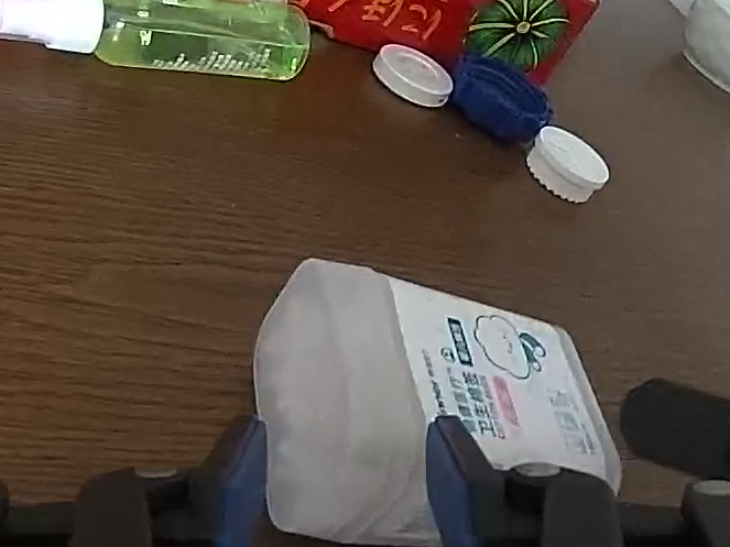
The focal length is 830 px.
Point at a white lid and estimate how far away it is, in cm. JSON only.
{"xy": [560, 160], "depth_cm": 37.6}
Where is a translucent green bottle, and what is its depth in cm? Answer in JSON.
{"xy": [132, 25], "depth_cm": 28.6}
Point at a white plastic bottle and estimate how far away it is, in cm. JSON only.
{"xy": [358, 359], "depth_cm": 17.1}
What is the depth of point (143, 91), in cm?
29.2
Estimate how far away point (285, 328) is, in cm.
17.6
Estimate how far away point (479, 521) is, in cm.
10.3
